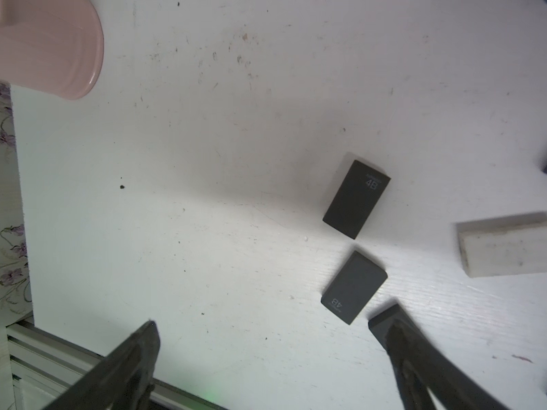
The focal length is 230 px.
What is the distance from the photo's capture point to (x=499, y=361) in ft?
0.478

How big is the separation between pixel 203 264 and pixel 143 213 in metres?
0.077

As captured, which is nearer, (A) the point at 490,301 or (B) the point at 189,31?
(A) the point at 490,301

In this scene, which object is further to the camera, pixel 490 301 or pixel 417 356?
pixel 490 301

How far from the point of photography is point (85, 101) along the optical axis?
0.226m

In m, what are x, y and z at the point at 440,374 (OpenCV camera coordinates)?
(0.049, 0.046, 0.067)

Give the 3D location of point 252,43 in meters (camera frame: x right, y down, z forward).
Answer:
(-0.016, -0.111, 0.168)

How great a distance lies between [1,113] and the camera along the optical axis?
30.5 centimetres

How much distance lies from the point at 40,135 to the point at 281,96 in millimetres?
278

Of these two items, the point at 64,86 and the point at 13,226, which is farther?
the point at 13,226

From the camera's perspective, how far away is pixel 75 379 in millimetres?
293

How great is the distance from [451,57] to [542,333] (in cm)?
16.2

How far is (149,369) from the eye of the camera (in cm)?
9.0

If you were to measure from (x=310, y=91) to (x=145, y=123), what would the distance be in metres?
0.149

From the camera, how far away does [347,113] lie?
154mm

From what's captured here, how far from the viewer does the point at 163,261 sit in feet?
0.728

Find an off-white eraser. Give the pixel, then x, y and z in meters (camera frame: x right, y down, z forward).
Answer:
(513, 248), at (0.134, 0.023, 0.128)

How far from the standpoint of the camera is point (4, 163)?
312 millimetres
